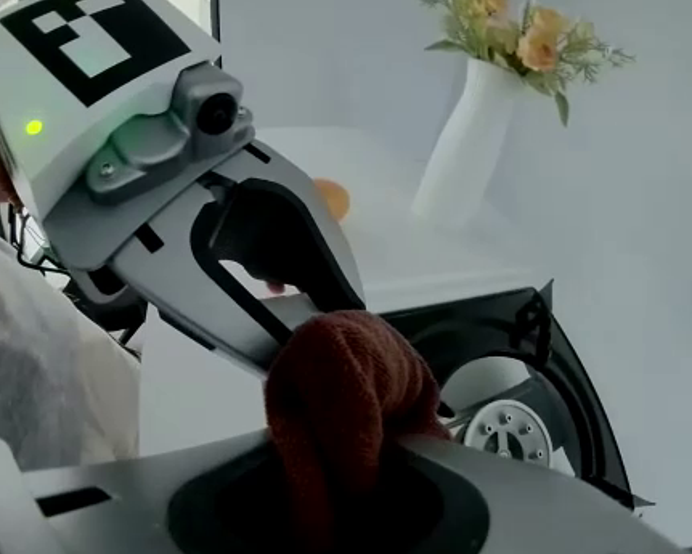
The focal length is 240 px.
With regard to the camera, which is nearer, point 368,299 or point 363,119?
point 368,299

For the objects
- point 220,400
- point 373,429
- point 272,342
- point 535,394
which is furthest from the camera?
point 220,400

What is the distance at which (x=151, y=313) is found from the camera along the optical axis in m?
0.217

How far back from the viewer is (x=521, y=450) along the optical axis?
0.111 metres

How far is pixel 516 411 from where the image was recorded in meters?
0.121

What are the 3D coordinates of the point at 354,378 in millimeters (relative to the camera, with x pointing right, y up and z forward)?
(3, -31, 69)

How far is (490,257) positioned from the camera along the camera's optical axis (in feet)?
1.170

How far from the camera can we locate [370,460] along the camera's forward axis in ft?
0.198

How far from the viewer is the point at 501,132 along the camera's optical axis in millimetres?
272

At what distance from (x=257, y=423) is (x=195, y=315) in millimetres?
140

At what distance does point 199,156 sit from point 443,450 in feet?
0.484

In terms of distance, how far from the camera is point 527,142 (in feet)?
2.446

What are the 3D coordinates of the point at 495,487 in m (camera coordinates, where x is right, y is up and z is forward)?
(0.039, -0.052, 0.042)

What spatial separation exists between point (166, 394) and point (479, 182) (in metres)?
0.456

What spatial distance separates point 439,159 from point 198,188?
0.338 m

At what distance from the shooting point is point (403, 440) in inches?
2.93

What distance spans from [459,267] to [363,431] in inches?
12.26

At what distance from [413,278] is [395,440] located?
0.786ft

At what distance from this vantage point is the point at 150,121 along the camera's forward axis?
0.224 ft

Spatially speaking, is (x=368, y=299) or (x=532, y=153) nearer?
(x=368, y=299)

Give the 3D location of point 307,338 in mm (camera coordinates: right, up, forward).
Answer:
(-13, -21, 81)

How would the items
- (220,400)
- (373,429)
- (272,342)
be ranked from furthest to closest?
(220,400), (272,342), (373,429)

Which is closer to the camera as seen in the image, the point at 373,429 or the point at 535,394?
the point at 373,429
